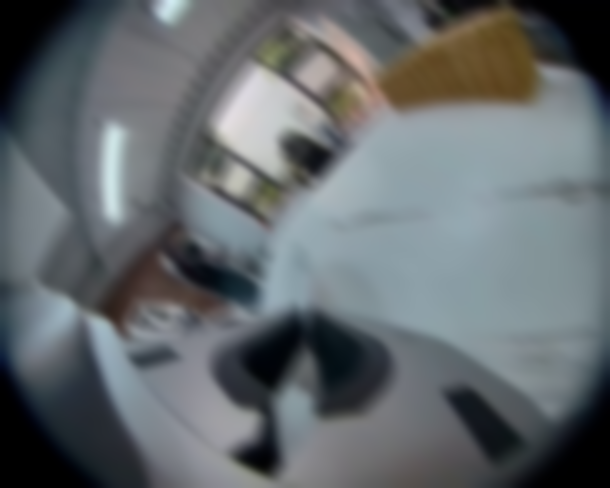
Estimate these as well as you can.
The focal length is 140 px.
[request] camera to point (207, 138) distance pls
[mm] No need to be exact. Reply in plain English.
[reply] About 2190mm from the camera.
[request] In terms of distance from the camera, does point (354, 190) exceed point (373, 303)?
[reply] Yes
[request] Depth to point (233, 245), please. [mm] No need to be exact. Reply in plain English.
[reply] Roughly 3421mm.
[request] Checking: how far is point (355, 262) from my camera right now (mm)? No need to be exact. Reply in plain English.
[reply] Roughly 153mm.
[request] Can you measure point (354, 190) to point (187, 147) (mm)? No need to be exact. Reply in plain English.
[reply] Estimated: 3463mm.
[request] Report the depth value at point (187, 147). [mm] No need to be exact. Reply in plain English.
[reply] I'd say 2007mm.
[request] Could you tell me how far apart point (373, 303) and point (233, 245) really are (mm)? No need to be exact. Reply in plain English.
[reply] Roughly 3856mm.
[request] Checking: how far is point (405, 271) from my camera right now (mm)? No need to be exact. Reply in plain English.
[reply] It's about 102mm away.
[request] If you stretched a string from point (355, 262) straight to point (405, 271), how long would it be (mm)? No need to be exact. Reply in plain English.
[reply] Around 57mm, point to point.
